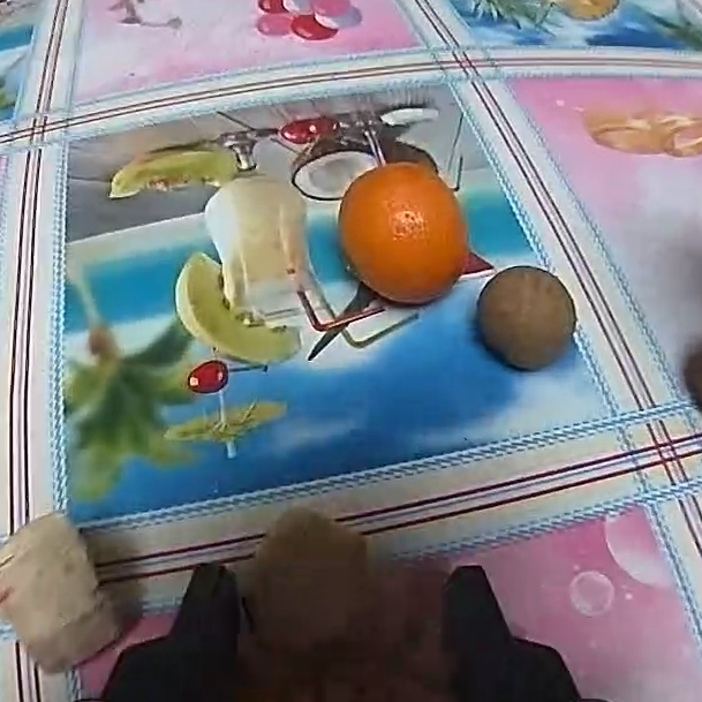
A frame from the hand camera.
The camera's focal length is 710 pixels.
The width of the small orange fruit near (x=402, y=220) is 2.8 centimetres.
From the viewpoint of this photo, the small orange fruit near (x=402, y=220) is 14.9 centimetres away.
